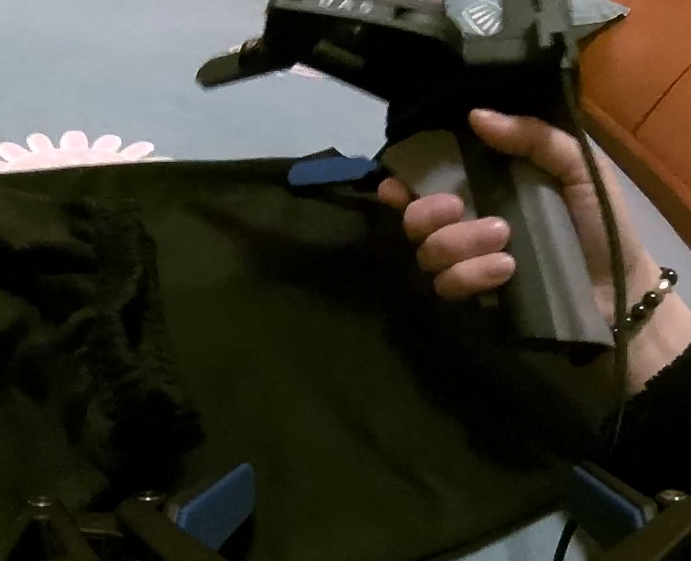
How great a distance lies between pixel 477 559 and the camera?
0.184 meters

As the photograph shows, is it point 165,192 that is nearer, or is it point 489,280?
point 489,280

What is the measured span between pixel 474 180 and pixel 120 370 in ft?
0.517

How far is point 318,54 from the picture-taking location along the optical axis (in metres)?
0.198

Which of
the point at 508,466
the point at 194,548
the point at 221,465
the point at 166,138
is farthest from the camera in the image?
the point at 166,138

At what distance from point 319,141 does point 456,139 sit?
0.204 meters

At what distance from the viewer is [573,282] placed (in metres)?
0.176

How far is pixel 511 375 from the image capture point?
10.33 inches

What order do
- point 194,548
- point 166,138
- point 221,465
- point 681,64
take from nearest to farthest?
1. point 194,548
2. point 221,465
3. point 166,138
4. point 681,64

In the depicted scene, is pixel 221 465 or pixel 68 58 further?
pixel 68 58

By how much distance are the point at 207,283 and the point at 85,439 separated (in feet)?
0.374

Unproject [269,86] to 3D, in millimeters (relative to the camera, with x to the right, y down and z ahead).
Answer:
(-78, -191, 451)

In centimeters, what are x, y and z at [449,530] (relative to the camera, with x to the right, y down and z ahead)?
(4.2, 10.5, 18.3)

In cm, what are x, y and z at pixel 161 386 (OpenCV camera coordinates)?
(-5.8, 3.1, 14.2)

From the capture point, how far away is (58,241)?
179 mm

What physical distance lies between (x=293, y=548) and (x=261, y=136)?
0.303 m

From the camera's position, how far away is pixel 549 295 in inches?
6.91

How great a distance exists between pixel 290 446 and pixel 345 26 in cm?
17.0

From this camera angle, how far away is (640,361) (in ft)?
0.638

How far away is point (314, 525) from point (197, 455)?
0.052 m

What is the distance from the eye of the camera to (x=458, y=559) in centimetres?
18.0

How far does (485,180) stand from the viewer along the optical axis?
0.659 ft

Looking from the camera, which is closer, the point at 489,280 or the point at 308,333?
the point at 489,280
